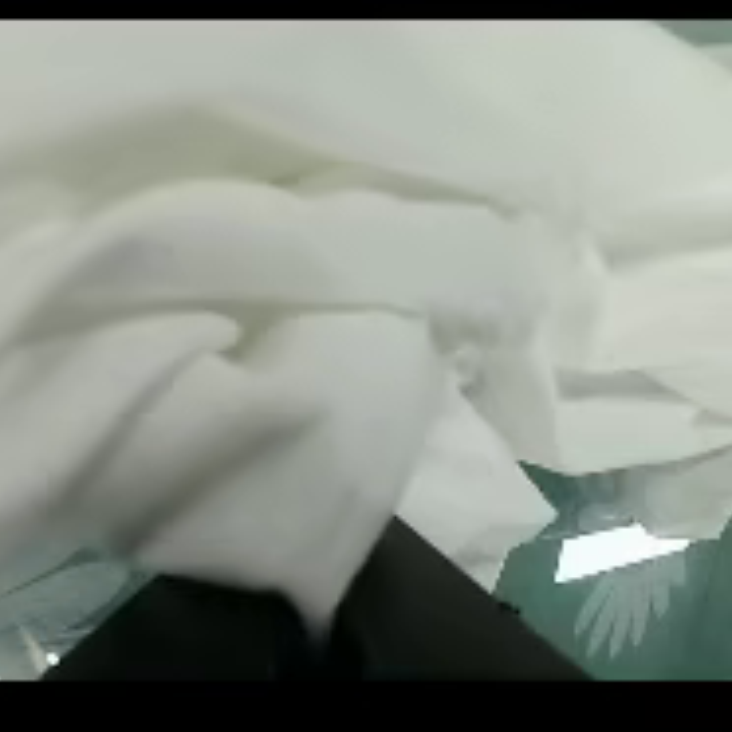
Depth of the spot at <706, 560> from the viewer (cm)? 44.1
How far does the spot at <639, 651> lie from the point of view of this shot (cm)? 41.1
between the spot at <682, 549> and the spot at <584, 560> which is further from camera spot at <682, 549>
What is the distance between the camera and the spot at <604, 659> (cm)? 38.7
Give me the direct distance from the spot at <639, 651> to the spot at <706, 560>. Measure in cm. 6.0
